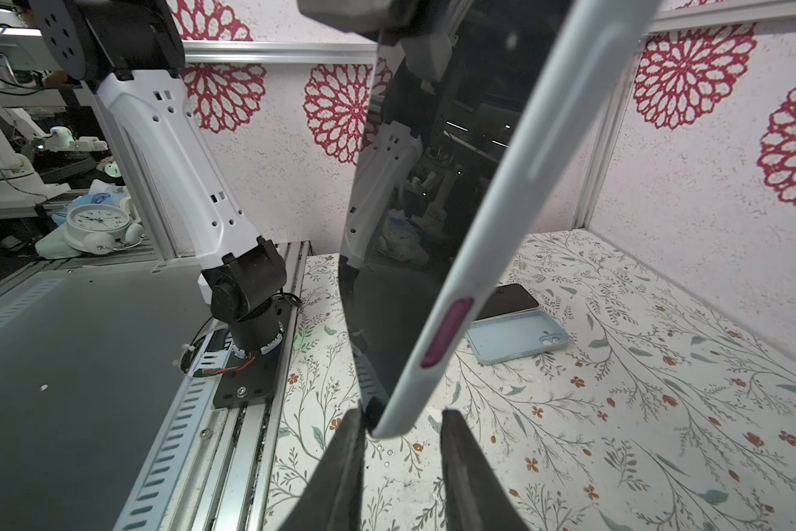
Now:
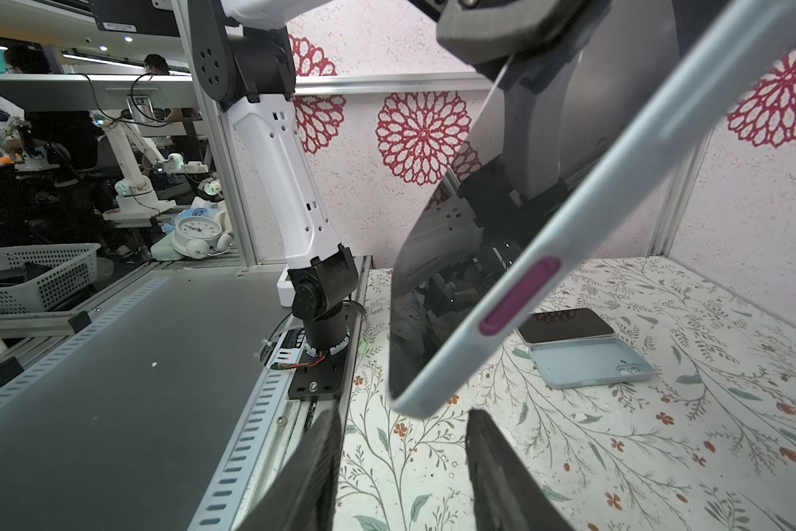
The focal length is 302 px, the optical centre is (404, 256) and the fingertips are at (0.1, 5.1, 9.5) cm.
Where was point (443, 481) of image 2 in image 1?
[378, 471]
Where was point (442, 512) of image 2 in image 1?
[376, 503]
